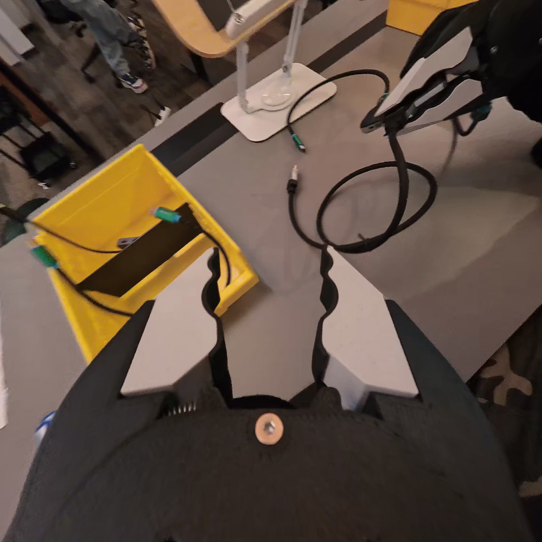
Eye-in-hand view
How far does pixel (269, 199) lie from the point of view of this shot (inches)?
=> 16.5 in, roughly.
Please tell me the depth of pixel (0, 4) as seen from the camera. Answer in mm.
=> Roughly 2389 mm from the viewpoint.
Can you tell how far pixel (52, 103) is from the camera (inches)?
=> Maybe 80.5 in.
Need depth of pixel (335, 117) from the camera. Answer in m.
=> About 0.465 m.
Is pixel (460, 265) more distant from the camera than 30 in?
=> no
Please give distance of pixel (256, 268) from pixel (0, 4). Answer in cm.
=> ~445.2 cm
